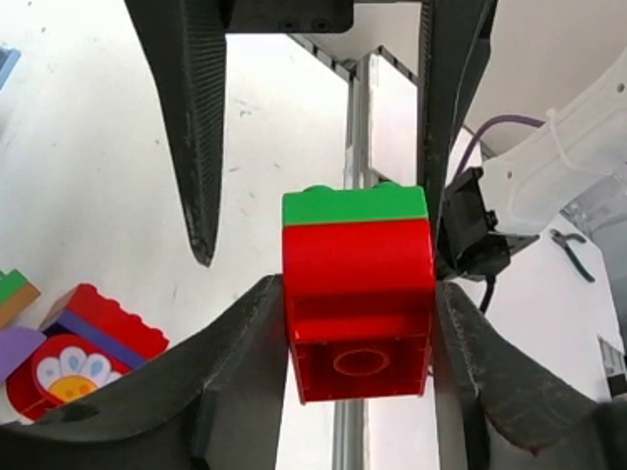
[INFO] further back: the spot at pixel (494, 422) or the spot at pixel (474, 34): the spot at pixel (474, 34)
[INFO] the spot at pixel (607, 45) depth (from camera): 78.5cm
[INFO] the spot at pixel (367, 352) depth from viewpoint: 15.6cm
[INFO] the spot at pixel (129, 362) vs the spot at pixel (386, 287) nearer camera: the spot at pixel (386, 287)
[INFO] depth to the spot at pixel (387, 197): 14.5cm
[INFO] distance from the spot at pixel (387, 197) to the spot at pixel (494, 422): 8.2cm
